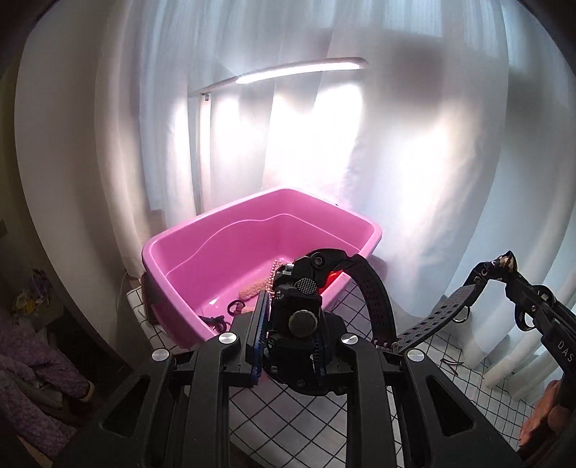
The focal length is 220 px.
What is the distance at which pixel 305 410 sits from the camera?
0.926 ft

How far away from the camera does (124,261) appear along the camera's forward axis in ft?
1.379

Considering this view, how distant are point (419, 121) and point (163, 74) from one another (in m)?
0.518

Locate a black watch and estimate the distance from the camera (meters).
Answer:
(302, 317), 0.079 meters

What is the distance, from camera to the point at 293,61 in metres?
0.356

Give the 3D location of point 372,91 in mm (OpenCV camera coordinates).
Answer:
(150, -266, 306)

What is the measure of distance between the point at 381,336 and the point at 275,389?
294mm

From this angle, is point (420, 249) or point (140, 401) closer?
point (140, 401)

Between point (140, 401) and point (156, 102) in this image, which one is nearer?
point (140, 401)

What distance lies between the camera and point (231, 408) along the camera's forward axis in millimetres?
271

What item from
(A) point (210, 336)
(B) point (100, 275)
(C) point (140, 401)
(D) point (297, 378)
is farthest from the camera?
(B) point (100, 275)

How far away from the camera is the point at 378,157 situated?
38.5 cm

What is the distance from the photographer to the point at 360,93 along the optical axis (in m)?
0.309

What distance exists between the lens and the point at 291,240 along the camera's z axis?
0.550m

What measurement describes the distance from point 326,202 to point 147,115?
0.446m

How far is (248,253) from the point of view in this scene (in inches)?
19.43

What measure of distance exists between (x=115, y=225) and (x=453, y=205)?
62.2 cm

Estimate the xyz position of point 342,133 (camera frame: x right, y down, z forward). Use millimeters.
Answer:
(101, -201, 371)

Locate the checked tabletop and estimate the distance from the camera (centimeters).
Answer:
[284, 413], 27.5 centimeters
